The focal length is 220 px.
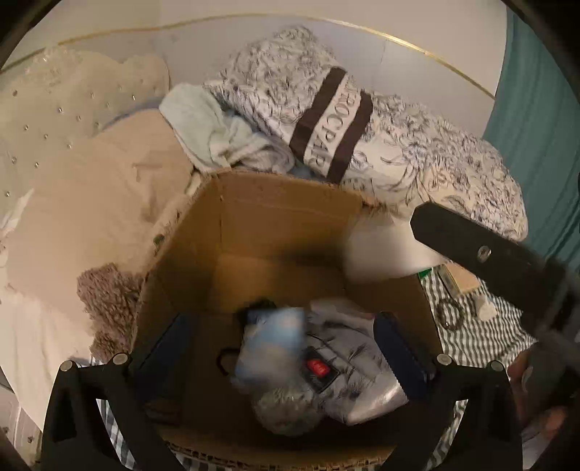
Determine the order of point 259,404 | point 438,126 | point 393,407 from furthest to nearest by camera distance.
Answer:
1. point 438,126
2. point 259,404
3. point 393,407

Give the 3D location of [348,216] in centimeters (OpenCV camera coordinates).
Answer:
(9.0, -4.3, 28.7)

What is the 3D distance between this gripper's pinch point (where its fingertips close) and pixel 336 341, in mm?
60

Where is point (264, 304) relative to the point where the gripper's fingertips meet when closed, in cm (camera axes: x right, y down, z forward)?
(-2.3, 4.0, 16.1)

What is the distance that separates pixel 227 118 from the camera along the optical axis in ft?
1.584

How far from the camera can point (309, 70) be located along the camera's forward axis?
1.395ft

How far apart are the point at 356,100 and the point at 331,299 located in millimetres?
425

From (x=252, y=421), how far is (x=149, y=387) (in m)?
0.190

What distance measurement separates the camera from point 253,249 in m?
0.344

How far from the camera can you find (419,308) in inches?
6.79

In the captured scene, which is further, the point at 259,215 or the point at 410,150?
the point at 410,150

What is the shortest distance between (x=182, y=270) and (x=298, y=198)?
0.162 m

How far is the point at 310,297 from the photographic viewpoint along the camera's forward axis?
320mm

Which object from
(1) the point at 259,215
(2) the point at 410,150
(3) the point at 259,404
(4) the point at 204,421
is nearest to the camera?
(3) the point at 259,404

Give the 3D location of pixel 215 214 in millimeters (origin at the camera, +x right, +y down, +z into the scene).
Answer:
(-84, -44, 277)

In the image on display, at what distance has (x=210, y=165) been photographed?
1.546 feet

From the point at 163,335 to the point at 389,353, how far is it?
0.336 ft

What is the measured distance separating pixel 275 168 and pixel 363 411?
0.548 metres

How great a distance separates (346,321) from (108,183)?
1.361ft

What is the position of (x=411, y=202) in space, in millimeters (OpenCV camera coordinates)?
(307, -110, 458)

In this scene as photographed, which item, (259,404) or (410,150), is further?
(410,150)

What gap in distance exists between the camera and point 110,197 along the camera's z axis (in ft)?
0.932

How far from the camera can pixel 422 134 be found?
0.448m

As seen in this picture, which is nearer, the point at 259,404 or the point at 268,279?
the point at 259,404

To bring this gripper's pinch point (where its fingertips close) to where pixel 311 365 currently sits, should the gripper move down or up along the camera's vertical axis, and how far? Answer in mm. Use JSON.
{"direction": "down", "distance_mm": 52}

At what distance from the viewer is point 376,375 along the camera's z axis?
11.9 cm

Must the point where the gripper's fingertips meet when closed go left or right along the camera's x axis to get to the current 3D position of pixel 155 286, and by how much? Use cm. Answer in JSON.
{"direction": "left", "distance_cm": 8.9}
